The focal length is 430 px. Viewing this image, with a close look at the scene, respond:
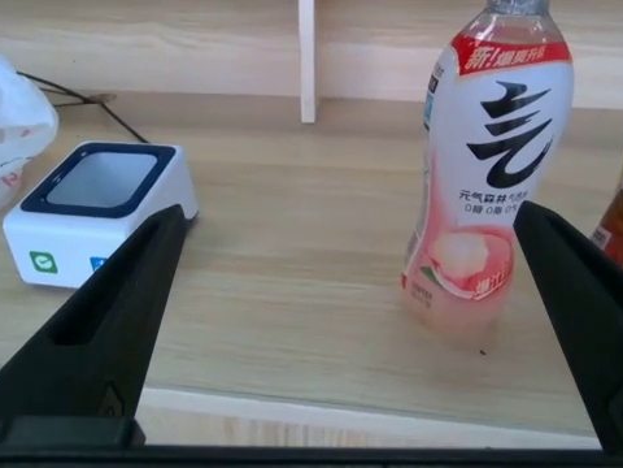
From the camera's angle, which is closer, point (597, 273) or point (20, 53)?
point (597, 273)

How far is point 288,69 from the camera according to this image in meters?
0.620

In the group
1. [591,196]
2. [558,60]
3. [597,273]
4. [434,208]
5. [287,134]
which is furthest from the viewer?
[287,134]

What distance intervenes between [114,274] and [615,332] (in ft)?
0.326

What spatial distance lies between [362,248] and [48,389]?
0.292 metres

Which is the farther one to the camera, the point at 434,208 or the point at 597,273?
the point at 434,208

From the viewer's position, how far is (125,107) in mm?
628

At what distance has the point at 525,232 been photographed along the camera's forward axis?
113 mm

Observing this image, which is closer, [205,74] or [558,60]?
[558,60]

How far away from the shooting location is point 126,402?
3.34 inches

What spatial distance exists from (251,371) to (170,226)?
17.1cm

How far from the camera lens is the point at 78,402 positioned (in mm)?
69

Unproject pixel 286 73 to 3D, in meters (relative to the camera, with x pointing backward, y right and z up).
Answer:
(-0.625, -0.035, 0.232)

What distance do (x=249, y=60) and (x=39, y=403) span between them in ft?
2.041

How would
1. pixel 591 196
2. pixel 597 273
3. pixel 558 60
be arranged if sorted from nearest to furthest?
pixel 597 273 → pixel 558 60 → pixel 591 196

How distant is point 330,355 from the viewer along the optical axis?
0.873 ft

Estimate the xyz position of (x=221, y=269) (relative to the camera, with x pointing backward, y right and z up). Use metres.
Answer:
(-0.333, -0.068, -0.027)

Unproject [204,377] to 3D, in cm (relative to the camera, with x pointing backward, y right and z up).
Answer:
(-25.7, -6.3, -8.5)

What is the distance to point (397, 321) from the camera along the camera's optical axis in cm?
28.6

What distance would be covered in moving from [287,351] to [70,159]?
233 millimetres

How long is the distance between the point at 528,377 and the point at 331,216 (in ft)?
0.664

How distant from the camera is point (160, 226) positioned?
0.109m

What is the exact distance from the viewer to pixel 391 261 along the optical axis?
13.16 inches
